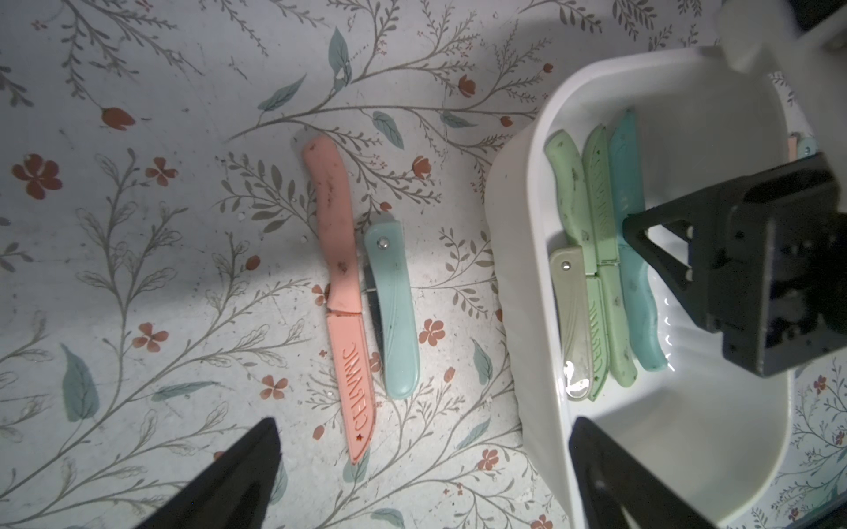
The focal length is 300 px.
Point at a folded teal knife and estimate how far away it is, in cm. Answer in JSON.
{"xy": [395, 311], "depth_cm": 16.6}
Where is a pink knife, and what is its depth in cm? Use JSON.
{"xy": [336, 238], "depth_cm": 15.4}
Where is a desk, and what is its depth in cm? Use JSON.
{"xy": [138, 229], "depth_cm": 14.0}
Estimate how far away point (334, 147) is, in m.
0.15
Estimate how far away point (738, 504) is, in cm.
17.5
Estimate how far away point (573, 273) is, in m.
0.20
